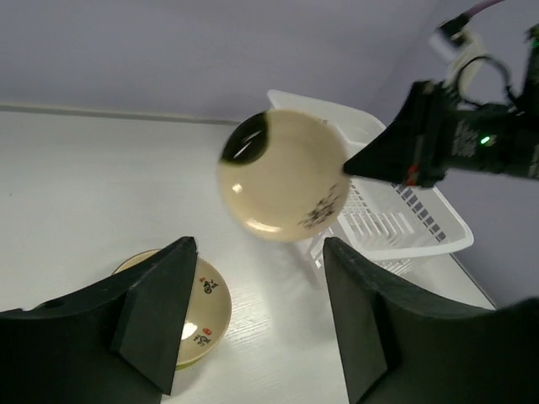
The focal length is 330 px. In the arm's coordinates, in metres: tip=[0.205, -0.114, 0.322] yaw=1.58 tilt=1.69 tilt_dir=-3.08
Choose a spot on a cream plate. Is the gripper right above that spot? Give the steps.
Cream plate: pixel (283, 181)
Where the gripper would land: below the picture
Offset right in the picture ≈ 0.067 m
Offset up in the picture ≈ 0.203 m
Picture right, in the arm's axes = (cos(yaw), sin(yaw)) = (cos(1.58), sin(1.58)) = (-0.009, 1.000)
Picture up, in the arm's axes = (-sin(yaw), cos(yaw)) = (-1.000, -0.009)
Move = offset right × picture right + offset up × picture up = 0.067 × (-0.009, 1.000) + 0.203 × (-1.000, -0.009) = (-0.204, 0.065) m
New position = tip + move = (0.205, -0.114) + (-0.204, 0.065) = (0.001, -0.049) m
Length of the move = √((-0.204)² + 0.065²) = 0.214 m
Lined up (within 0.02 m)? 0.214 ≥ 0.02, so no
